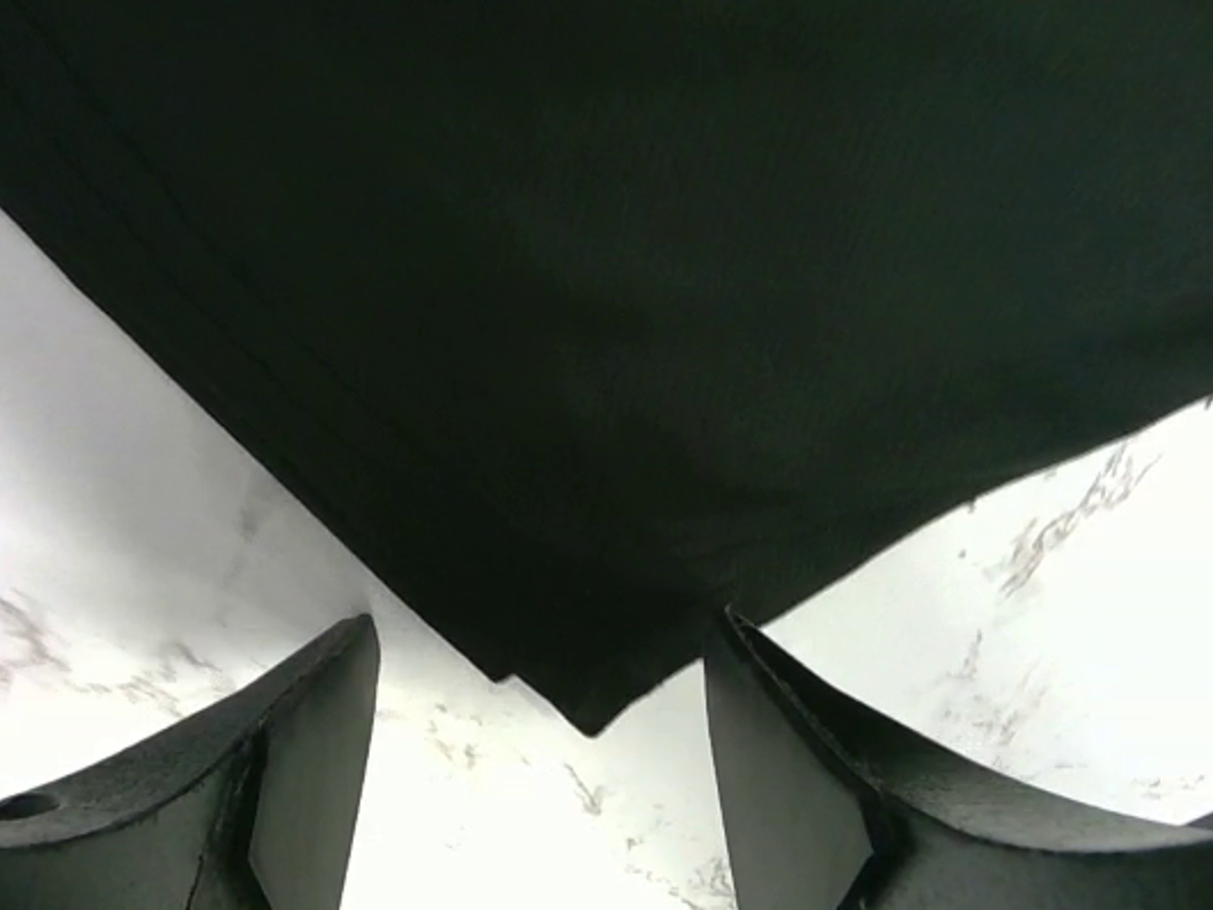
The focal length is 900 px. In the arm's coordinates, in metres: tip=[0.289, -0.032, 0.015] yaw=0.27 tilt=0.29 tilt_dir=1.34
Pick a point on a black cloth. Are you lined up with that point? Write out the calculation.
Black cloth: pixel (622, 289)
Spot straight below the gripper: (533, 613)
Error right in the image ~ 0.013 m
Error up in the image ~ 0.057 m
Image right, in the arm's axes = (cos(yaw), sin(yaw)) = (cos(0.27), sin(0.27)) = (0.964, 0.267)
Image up, in the arm's axes = (-sin(yaw), cos(yaw)) = (-0.267, 0.964)
Move = error right * image right + error up * image up = 0.013 * (0.964, 0.267) + 0.057 * (-0.267, 0.964) = (-0.003, 0.058) m
New position = tip + move = (0.289, -0.032) + (-0.003, 0.058) = (0.286, 0.026) m
Length of the move = sqrt((-0.003)**2 + 0.058**2) = 0.058 m
Lined up (within 0.02 m)? 0.058 >= 0.02, so no
